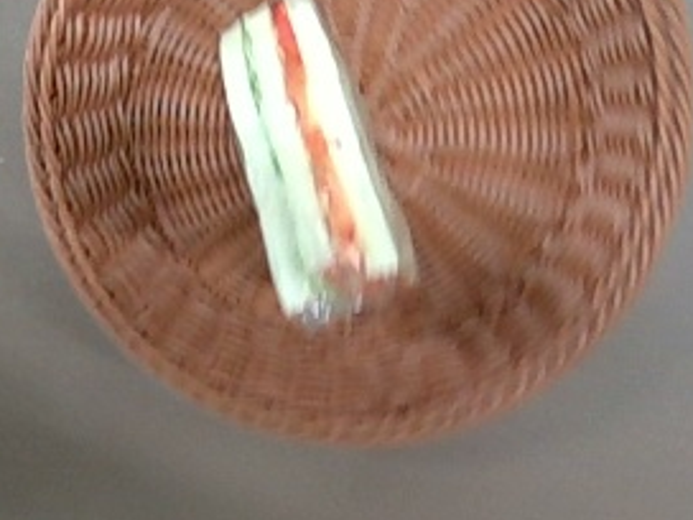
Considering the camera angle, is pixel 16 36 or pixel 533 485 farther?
pixel 533 485

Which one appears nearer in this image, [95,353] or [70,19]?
[70,19]

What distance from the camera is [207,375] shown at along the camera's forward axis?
1.591ft

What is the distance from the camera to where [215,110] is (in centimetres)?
48.8

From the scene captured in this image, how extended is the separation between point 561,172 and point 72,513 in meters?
0.333

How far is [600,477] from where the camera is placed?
0.541 m

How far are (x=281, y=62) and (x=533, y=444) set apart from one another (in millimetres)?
246

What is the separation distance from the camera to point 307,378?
49.9 cm

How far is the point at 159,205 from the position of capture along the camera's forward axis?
1.651ft

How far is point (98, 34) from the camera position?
1.509 feet

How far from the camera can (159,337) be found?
484 millimetres

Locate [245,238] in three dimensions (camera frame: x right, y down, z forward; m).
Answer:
(-0.052, -0.010, 0.506)

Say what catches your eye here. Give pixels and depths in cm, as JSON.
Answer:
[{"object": "sandwich", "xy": [312, 154], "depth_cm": 41.4}]

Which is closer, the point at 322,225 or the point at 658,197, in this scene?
the point at 322,225

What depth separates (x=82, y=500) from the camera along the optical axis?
0.559m

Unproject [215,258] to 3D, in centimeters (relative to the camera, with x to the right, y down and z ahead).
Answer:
(-6.8, 0.0, 50.8)

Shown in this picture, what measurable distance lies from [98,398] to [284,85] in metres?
0.217

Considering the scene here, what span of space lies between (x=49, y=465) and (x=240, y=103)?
0.249 m
